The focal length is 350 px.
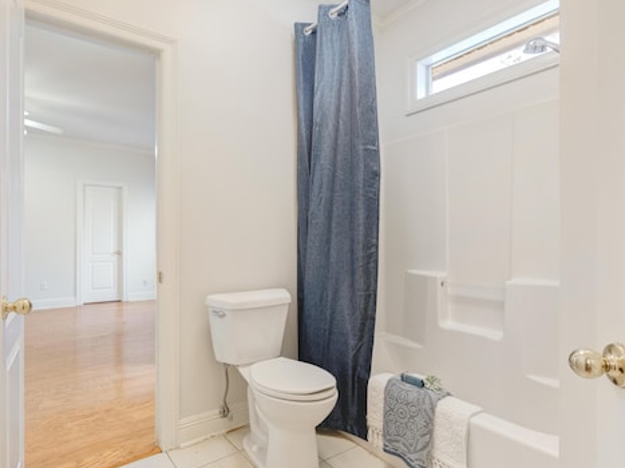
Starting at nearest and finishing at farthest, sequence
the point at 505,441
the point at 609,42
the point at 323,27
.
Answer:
the point at 609,42
the point at 505,441
the point at 323,27

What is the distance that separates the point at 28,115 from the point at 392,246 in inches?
179

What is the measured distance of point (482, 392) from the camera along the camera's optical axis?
183cm

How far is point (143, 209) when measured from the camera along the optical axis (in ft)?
19.2

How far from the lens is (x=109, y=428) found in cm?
181

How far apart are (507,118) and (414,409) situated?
1.50 m

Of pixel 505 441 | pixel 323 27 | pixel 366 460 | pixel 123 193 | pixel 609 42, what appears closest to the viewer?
pixel 609 42

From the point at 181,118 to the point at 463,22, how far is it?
172 cm

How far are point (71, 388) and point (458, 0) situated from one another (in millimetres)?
3540

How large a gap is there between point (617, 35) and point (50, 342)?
14.1ft

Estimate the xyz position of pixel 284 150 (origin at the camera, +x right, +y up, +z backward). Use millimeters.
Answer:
(-181, 508, -2126)

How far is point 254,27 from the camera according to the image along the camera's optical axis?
2021mm

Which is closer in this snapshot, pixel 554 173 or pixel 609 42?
pixel 609 42

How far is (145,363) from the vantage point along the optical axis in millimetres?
2832

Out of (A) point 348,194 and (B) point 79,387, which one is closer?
(A) point 348,194

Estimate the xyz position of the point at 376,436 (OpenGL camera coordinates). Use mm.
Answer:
(297, -960, -1627)

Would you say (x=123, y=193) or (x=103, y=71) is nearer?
(x=103, y=71)

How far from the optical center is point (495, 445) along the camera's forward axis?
1264 mm

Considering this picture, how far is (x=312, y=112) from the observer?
213 centimetres

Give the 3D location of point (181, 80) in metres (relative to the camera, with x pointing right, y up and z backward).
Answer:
(-0.67, 0.78, -1.75)

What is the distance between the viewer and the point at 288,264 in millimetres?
2114

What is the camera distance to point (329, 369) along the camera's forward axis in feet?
6.06

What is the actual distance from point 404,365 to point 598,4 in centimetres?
197
